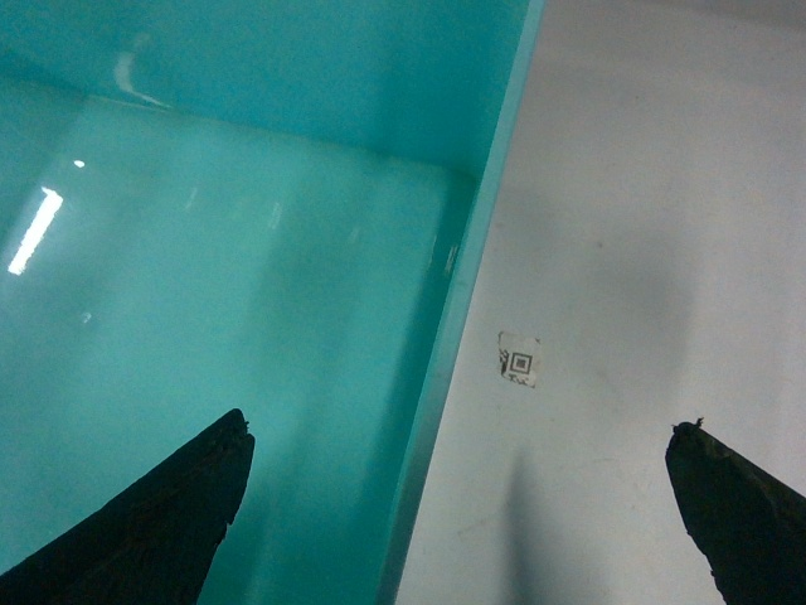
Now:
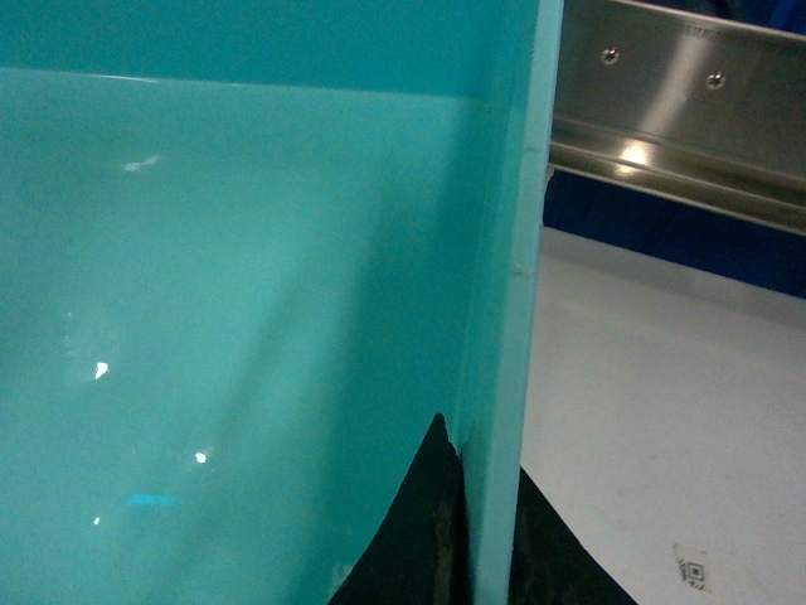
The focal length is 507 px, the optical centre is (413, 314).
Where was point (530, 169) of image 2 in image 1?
moved
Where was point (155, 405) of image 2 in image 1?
out of view
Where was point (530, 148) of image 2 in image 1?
moved
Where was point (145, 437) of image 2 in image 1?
out of view
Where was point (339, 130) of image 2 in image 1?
out of view
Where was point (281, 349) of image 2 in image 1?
out of view
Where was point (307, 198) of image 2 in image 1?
out of view
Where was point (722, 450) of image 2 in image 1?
[637, 199]
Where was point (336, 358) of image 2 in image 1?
out of view
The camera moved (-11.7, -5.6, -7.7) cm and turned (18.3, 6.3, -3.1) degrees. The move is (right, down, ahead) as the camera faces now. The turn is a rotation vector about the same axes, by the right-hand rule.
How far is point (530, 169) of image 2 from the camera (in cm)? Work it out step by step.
Same point in image 1: it moved, so can't triangulate
Depth by eye: about 7.1 cm
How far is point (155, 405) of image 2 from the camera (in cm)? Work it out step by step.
Same point in image 1: out of view, so can't triangulate
Depth by eye: about 17.2 cm
